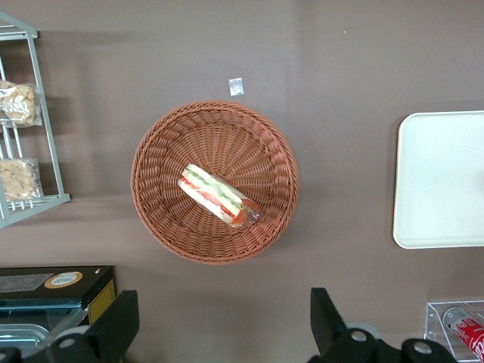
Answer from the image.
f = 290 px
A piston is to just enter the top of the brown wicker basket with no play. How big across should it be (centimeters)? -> 27
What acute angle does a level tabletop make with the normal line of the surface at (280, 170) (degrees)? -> 32
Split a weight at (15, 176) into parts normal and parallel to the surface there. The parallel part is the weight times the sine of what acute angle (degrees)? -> 11
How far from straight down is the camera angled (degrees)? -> 9
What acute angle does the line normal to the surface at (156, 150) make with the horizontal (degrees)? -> 30
